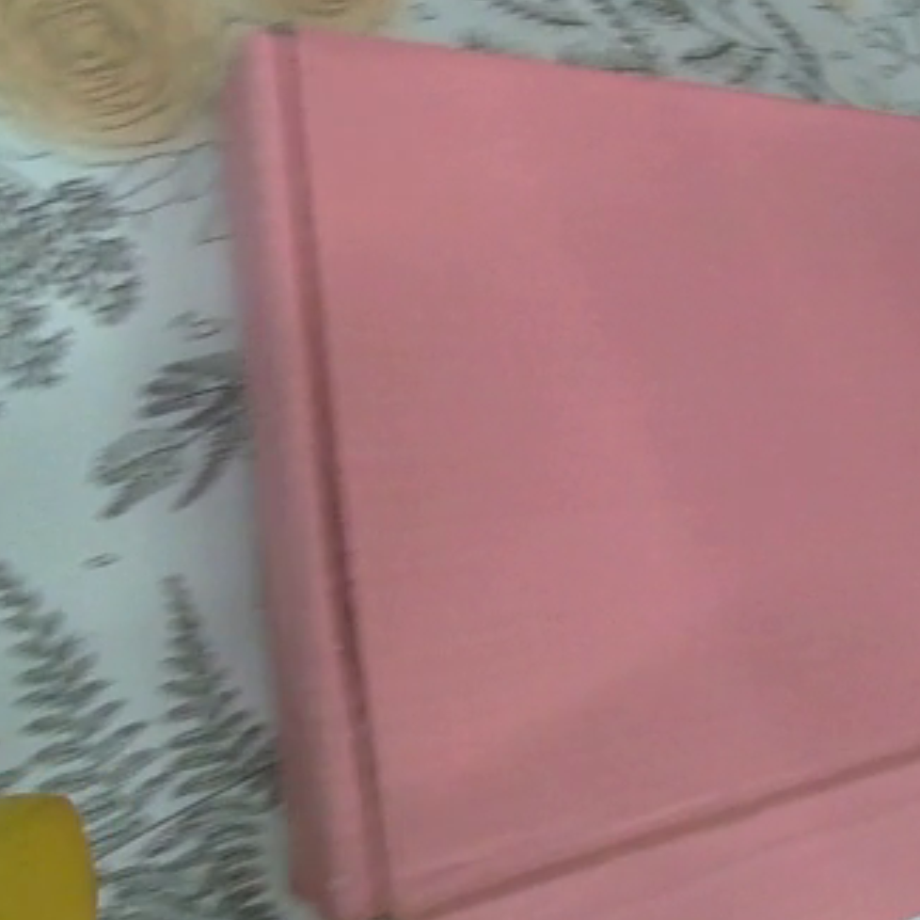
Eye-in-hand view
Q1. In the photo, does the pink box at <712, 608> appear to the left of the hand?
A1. No.

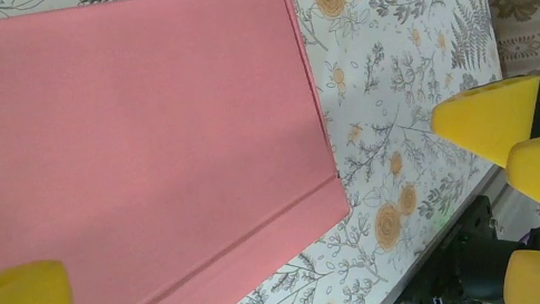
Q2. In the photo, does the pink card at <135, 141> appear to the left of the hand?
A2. Yes.

